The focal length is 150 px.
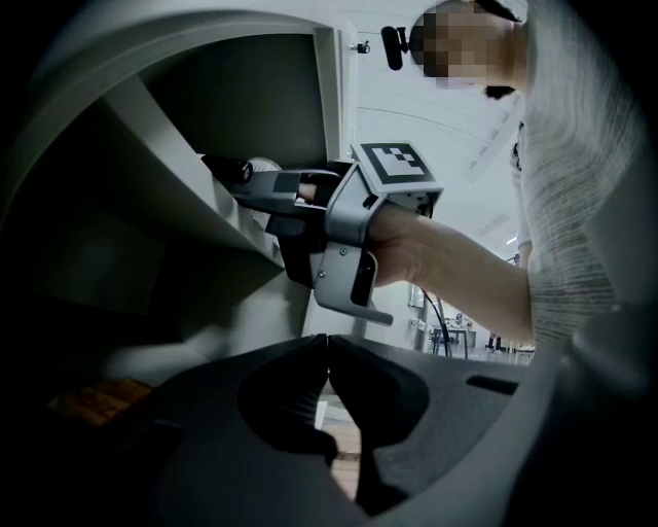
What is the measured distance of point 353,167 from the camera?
116 mm

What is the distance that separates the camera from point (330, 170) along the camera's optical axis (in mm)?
125

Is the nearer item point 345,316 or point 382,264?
point 382,264

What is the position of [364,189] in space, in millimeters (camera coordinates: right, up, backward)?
(28, 58, -114)

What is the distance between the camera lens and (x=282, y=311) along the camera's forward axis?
23.9cm

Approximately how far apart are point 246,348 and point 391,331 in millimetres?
255

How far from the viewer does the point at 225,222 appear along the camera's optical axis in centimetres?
11.2

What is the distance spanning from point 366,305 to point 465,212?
2.926 m

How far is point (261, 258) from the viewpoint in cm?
26.1

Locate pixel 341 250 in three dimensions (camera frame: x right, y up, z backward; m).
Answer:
(0.010, 0.010, -0.123)

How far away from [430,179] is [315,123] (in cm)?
23.4

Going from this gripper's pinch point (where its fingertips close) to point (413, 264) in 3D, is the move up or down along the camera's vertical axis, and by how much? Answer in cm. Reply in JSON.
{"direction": "up", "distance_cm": 5.3}

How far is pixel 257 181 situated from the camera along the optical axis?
12.8cm

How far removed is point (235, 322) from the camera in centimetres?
23.2

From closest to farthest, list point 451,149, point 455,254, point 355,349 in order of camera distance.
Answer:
point 355,349 < point 455,254 < point 451,149

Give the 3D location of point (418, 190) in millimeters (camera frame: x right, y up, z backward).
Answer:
(76, 61, -113)

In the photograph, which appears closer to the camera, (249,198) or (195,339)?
(249,198)

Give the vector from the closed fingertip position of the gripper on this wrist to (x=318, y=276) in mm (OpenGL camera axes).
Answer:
(-17, 43, -14)

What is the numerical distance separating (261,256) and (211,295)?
12.2 centimetres

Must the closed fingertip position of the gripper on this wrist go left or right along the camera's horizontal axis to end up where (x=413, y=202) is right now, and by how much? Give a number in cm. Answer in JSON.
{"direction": "right", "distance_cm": 6.9}

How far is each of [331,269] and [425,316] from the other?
0.275m

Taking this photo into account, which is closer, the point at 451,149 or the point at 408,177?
the point at 408,177

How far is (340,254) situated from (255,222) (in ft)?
0.319

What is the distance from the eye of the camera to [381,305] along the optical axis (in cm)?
25.8

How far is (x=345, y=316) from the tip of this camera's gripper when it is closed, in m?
0.140

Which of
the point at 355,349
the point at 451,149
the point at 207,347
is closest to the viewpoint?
the point at 355,349

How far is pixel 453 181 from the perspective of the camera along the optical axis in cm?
158.9
